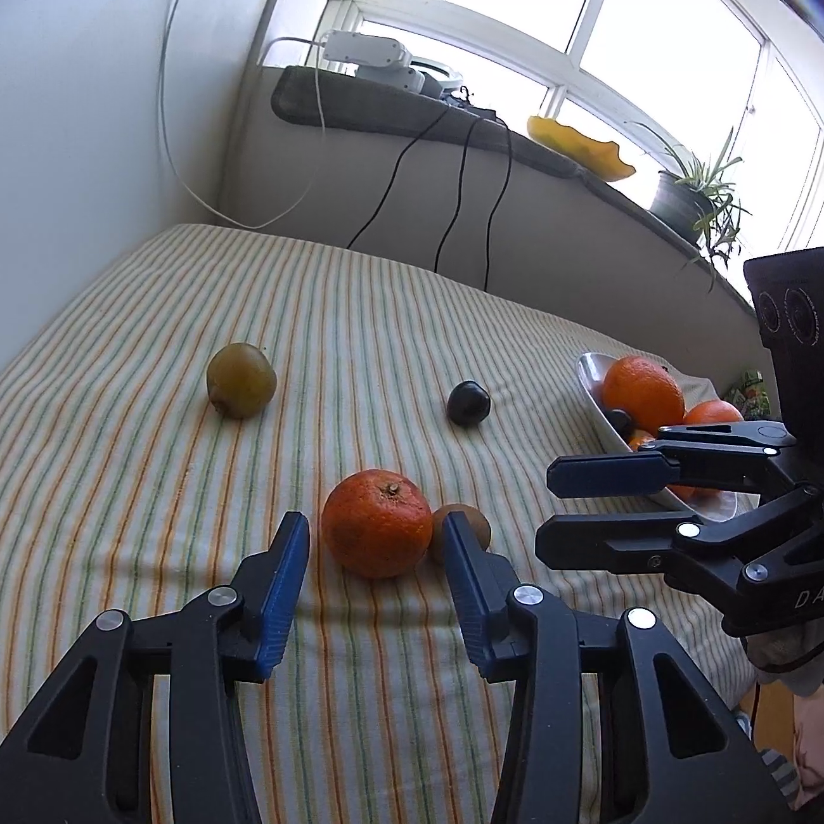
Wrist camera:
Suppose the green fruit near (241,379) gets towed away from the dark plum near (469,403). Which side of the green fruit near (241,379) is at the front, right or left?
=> Left
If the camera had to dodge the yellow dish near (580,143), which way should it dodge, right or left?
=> Left
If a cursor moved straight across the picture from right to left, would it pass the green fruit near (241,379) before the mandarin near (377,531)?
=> No
